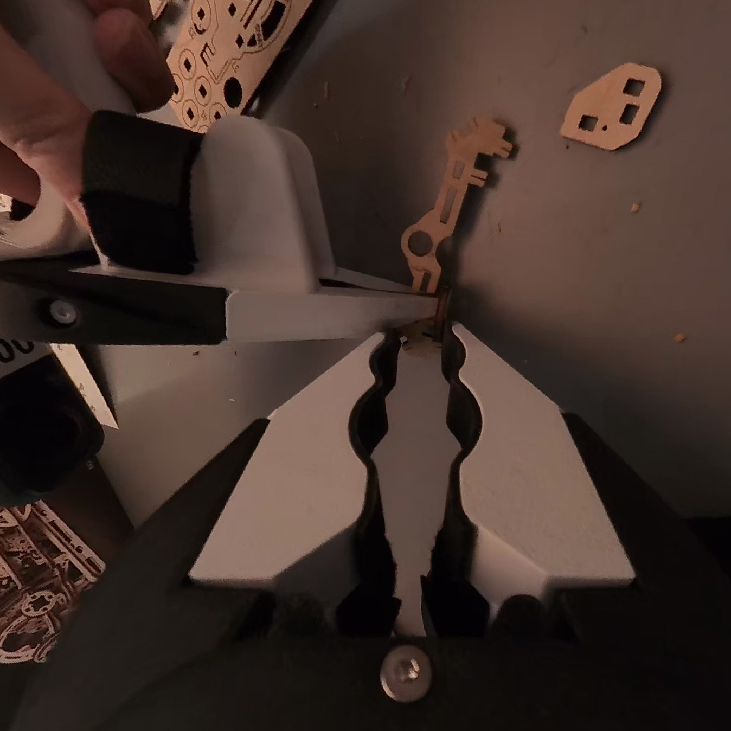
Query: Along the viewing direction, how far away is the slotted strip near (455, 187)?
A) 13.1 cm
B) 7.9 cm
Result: A
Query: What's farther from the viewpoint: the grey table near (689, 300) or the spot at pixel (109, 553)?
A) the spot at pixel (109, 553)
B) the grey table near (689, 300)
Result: A
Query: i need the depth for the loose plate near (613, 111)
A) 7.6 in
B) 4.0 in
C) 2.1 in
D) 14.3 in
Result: B
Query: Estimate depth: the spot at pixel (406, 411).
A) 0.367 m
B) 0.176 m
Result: B
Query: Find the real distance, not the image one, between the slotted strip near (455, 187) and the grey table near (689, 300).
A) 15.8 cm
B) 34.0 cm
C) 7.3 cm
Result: C
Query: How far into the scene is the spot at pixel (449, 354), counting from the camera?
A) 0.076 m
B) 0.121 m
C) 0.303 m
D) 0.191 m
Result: B
